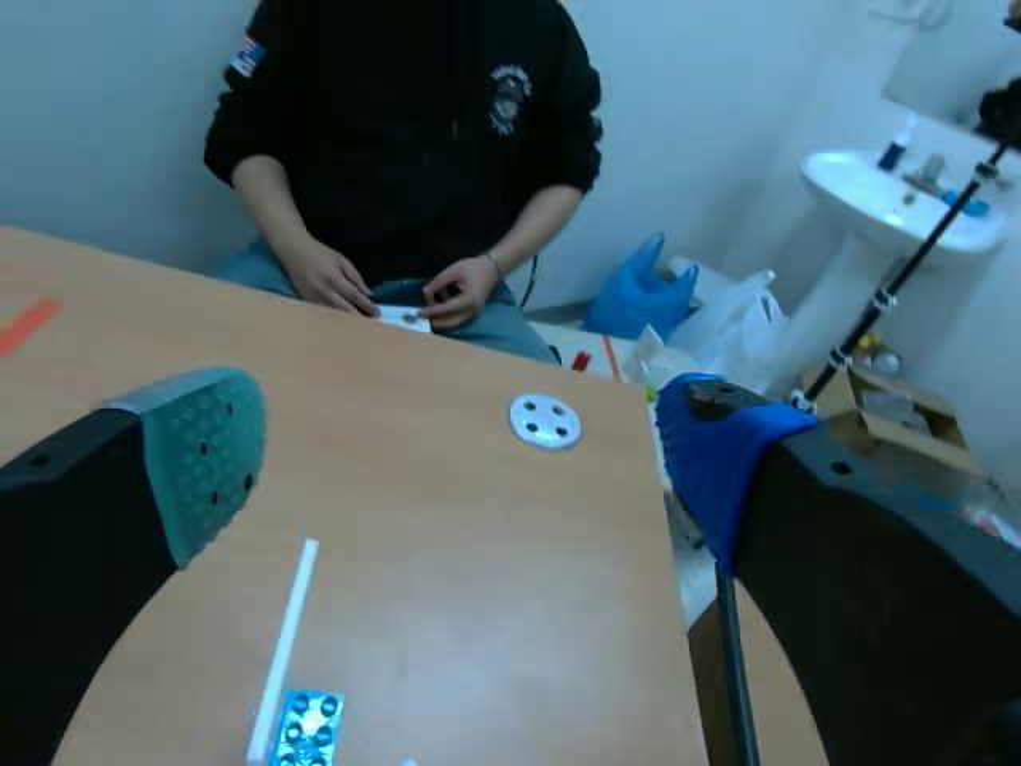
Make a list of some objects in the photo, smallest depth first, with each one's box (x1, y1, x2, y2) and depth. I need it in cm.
1. blue pill blister pack: [270, 689, 345, 766]; 32.3 cm
2. white strip: [246, 538, 319, 766]; 35.5 cm
3. white disc with holes: [509, 393, 581, 450]; 60.8 cm
4. cardboard box: [817, 365, 984, 476]; 166.8 cm
5. white plastic bag: [668, 270, 786, 394]; 172.5 cm
6. white sink: [802, 152, 1007, 268]; 178.4 cm
7. blue plastic bag: [582, 233, 699, 340]; 178.7 cm

